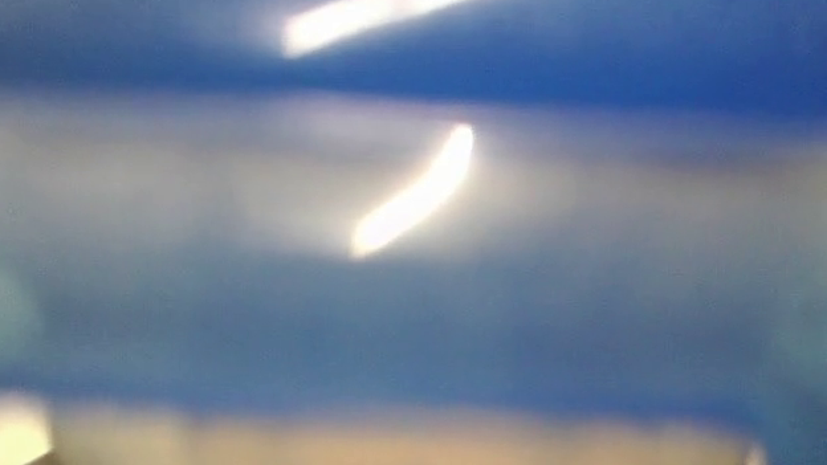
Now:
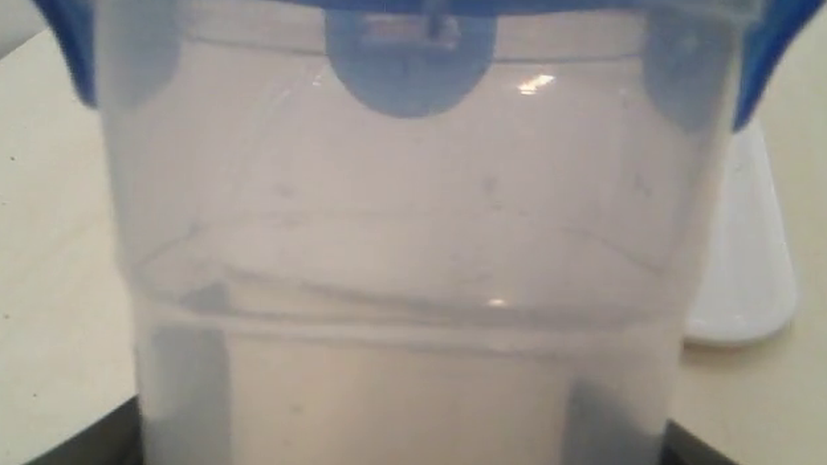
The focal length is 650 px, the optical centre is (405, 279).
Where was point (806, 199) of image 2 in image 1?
out of view
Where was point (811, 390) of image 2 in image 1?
out of view
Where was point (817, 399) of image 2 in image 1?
out of view
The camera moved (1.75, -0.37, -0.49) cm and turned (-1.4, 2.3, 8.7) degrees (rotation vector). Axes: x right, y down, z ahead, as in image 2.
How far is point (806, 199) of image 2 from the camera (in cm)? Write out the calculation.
In image 1: out of view, so can't triangulate
Depth by eye: about 28.3 cm
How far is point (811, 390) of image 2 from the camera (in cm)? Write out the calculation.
In image 1: out of view, so can't triangulate
Depth by eye: about 21.6 cm
